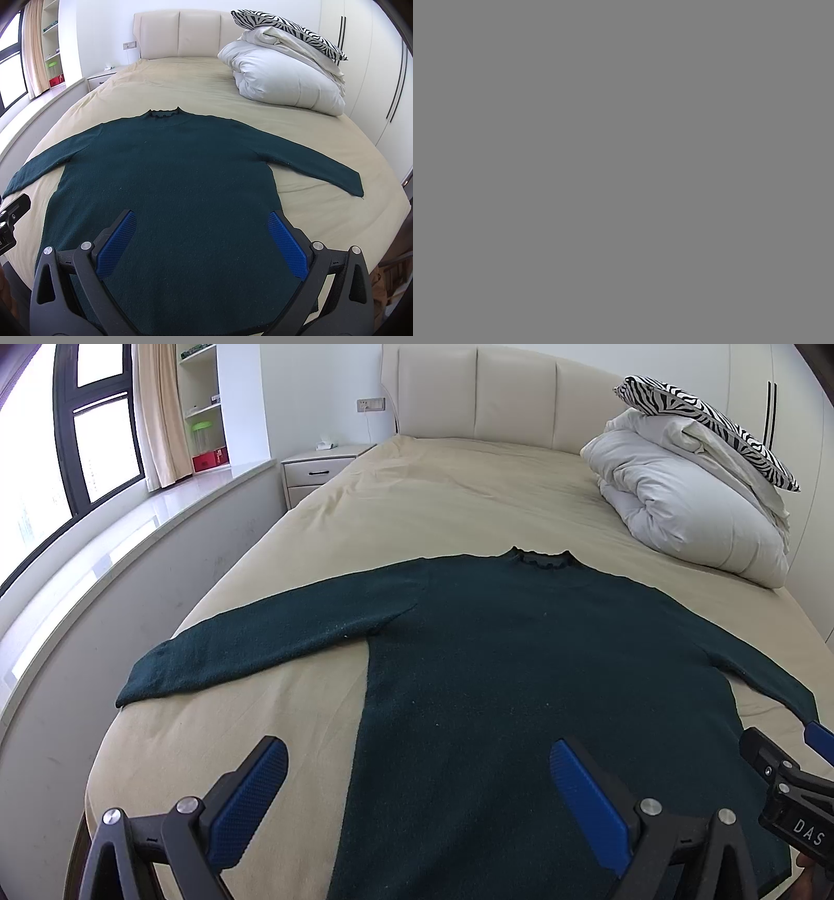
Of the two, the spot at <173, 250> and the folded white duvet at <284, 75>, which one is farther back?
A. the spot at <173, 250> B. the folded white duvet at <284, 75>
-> B. the folded white duvet at <284, 75>
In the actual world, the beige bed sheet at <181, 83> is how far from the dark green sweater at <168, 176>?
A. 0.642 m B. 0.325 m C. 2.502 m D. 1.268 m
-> A. 0.642 m
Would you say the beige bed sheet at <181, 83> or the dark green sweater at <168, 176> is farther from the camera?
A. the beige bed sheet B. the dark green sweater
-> A. the beige bed sheet
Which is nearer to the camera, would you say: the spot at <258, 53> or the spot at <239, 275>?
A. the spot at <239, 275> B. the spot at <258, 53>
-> A. the spot at <239, 275>
